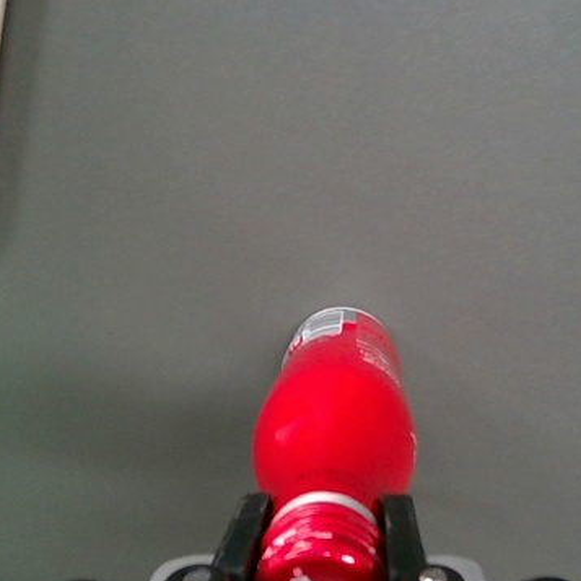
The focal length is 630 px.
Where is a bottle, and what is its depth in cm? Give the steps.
Position in the image: (336, 443)
Edges: (259, 484), (407, 484)
Size in the image = 407 - 259 = 148 px
True size ≈ 4.0 cm
Depth = focal length · true size / size in the image = 630 · 4.0 / 148 = 17.0 cm
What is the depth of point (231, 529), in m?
0.130
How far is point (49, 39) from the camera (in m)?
0.269
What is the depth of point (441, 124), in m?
0.285
